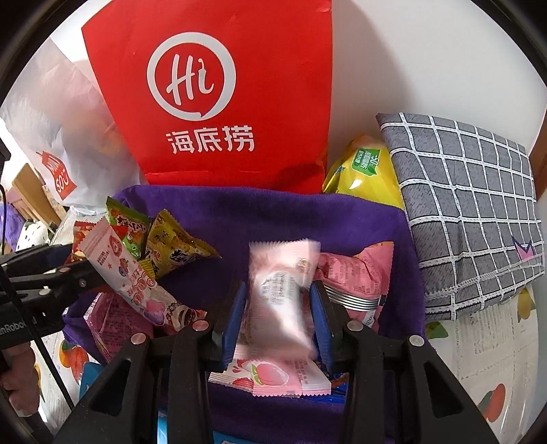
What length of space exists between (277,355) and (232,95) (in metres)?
0.181

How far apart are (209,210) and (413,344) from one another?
8.62 inches

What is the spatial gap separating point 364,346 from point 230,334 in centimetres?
5.2

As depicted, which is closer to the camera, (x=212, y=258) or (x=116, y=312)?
(x=116, y=312)

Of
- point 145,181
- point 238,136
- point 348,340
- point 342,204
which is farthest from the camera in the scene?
point 145,181

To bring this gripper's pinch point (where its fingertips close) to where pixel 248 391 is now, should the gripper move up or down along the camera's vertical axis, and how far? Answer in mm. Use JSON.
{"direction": "down", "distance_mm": 78}

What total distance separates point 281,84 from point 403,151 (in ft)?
0.467

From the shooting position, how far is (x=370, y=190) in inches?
7.60

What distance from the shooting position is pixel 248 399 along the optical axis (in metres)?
0.116

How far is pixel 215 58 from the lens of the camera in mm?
110

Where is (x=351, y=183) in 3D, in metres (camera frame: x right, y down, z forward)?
(0.075, -0.049, 0.200)

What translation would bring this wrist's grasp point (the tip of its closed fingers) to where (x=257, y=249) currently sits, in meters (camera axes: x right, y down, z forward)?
(-0.014, -0.026, 0.005)

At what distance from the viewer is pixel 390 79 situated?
18.3 centimetres

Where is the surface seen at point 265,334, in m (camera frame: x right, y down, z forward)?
(-0.006, 0.052, 0.098)

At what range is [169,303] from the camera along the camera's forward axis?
13.3 cm

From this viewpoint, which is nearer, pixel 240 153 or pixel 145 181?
pixel 240 153

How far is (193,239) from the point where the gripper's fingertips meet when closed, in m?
0.090

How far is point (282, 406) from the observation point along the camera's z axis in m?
0.113

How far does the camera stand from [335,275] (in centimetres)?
12.8

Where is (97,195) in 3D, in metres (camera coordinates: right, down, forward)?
(-0.260, -0.054, 0.219)

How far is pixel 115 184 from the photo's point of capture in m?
0.226

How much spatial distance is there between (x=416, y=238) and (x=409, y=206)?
1.24 inches

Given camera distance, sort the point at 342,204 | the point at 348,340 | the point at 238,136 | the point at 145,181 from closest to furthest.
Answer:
the point at 348,340
the point at 238,136
the point at 342,204
the point at 145,181

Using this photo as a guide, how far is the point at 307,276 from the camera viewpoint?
0.111 m

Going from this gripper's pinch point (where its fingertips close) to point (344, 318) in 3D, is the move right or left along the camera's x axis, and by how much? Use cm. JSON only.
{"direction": "right", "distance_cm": 2.8}

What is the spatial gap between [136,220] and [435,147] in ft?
1.162

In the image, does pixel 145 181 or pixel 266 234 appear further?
pixel 145 181
